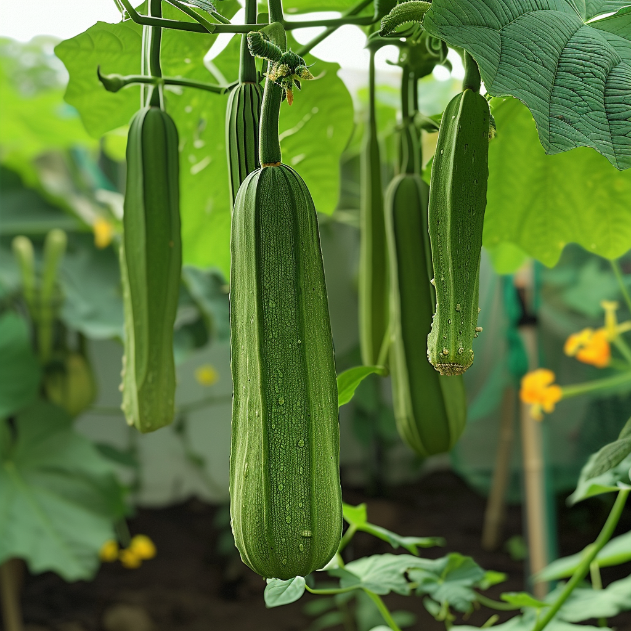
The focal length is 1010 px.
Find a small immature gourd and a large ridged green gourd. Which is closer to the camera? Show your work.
Small immature gourd: at (413, 309), depth ≈ 79.3 cm
Large ridged green gourd: at (283, 364), depth ≈ 66.0 cm
Compare the depths: 66.0 < 79.3
Closer to the camera: large ridged green gourd
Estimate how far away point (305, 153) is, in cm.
96.1
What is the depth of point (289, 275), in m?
0.67
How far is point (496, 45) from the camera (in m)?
0.66
